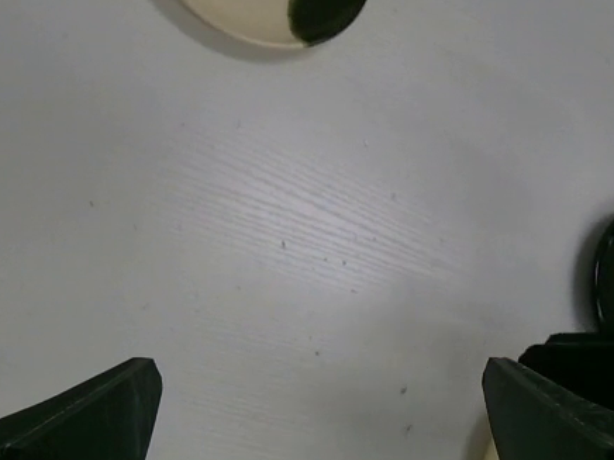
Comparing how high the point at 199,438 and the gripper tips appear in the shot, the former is lower.
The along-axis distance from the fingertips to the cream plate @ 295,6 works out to 29 cm.
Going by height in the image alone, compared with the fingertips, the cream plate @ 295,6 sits higher.
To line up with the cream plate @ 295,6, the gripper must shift left.
